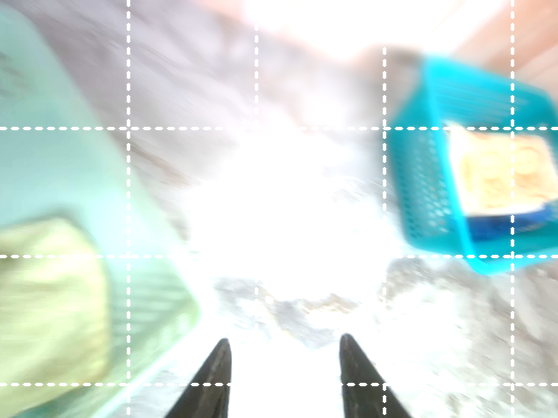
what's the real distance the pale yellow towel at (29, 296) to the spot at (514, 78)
74.8 cm or so.
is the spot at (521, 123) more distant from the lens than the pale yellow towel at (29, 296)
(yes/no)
Yes
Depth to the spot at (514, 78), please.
About 44.2 cm from the camera.
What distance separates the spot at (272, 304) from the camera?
It's roughly 27.0 cm from the lens.
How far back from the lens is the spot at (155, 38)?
Its depth is about 29.0 cm.
